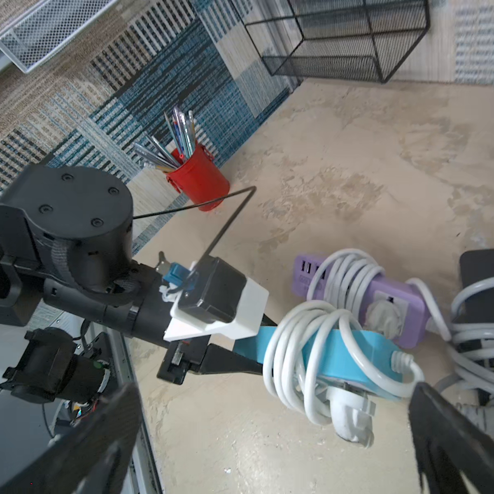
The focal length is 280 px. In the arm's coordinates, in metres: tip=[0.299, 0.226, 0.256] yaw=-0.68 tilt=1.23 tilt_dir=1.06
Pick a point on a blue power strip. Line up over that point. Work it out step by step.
Blue power strip: at (339, 367)
Where the gripper would land: (391, 471)
Offset right in the image ≈ -0.002 m
Offset up in the image ≈ 0.044 m
Image right, in the arm's axes = (cos(yaw), sin(yaw)) = (cos(-0.68), sin(-0.68)) = (0.778, -0.629)
Image up, in the arm's axes = (-sin(yaw), cos(yaw)) = (0.629, 0.778)
Move = offset right * image right + offset up * image up = -0.002 * (0.778, -0.629) + 0.044 * (0.629, 0.778) = (0.026, 0.035) m
New position = tip + move = (0.299, 0.226) + (0.026, 0.035) = (0.325, 0.261) m
Distance to move = sqrt(0.026^2 + 0.035^2) = 0.044 m
Lined up before the move (within 0.02 m)? 0.044 >= 0.02, so no
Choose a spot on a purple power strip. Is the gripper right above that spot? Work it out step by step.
Purple power strip: at (385, 289)
Where the gripper would land: (391, 471)
Offset right in the image ≈ 0.040 m (measured parallel to the ground, though from here the point appears left of the landing spot)
Offset up in the image ≈ 0.129 m
Image right, in the arm's axes = (cos(yaw), sin(yaw)) = (cos(-0.68), sin(-0.68)) = (0.778, -0.629)
Image up, in the arm's axes = (-sin(yaw), cos(yaw)) = (0.629, 0.778)
Move = offset right * image right + offset up * image up = 0.040 * (0.778, -0.629) + 0.129 * (0.629, 0.778) = (0.112, 0.075) m
New position = tip + move = (0.299, 0.226) + (0.112, 0.075) = (0.411, 0.301) m
Distance to move = sqrt(0.112^2 + 0.075^2) = 0.135 m
Lined up (within 0.02 m)? 0.135 >= 0.02, so no
